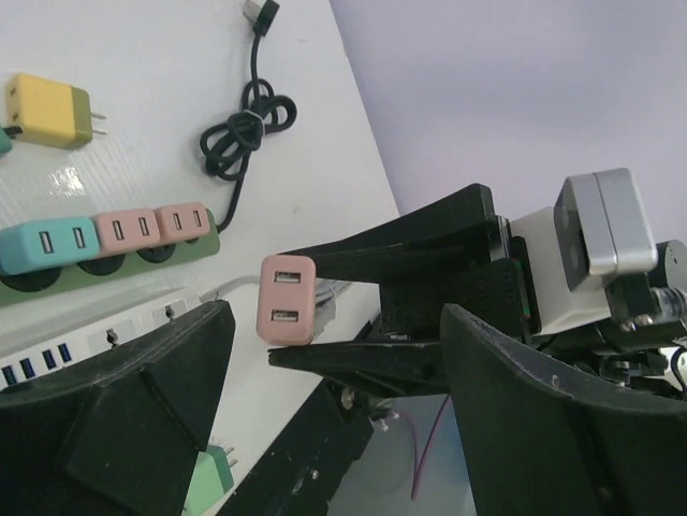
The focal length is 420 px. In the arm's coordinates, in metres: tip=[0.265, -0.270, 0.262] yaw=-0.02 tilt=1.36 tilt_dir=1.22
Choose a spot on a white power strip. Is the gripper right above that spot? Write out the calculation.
White power strip: pixel (82, 335)
Spot straight below the gripper: (56, 338)
Offset right in the image: about 0.015 m
Offset up in the image: about 0.003 m
Image right, in the arm's axes = (cos(yaw), sin(yaw)) = (cos(-0.02), sin(-0.02)) = (1.000, -0.020)
Image up, in the arm's axes = (-sin(yaw), cos(yaw)) = (0.020, 1.000)
Move = offset right * image right + offset up * image up = 0.015 * (1.000, -0.020) + 0.003 * (0.020, 1.000) = (0.015, 0.003) m
Target = tip + move = (0.265, -0.270) + (0.015, 0.003) = (0.280, -0.267) m
Distance to move = sqrt(0.015^2 + 0.003^2) = 0.015 m
Lined up (within 0.02 m)? 0.015 < 0.02, so yes
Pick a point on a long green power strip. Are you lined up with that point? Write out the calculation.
Long green power strip: pixel (75, 278)
Spot straight below the gripper: (56, 338)
Offset right in the image: about 0.005 m
Offset up in the image: about 0.041 m
Image right, in the arm's axes = (cos(yaw), sin(yaw)) = (cos(-0.02), sin(-0.02)) = (1.000, -0.020)
Image up, in the arm's axes = (-sin(yaw), cos(yaw)) = (0.020, 1.000)
Move = offset right * image right + offset up * image up = 0.005 * (1.000, -0.020) + 0.041 * (0.020, 1.000) = (0.006, 0.041) m
Target = tip + move = (0.265, -0.270) + (0.006, 0.041) = (0.271, -0.229) m
Distance to move = sqrt(0.006^2 + 0.041^2) = 0.041 m
Lined up (within 0.02 m)? 0.041 >= 0.02, so no
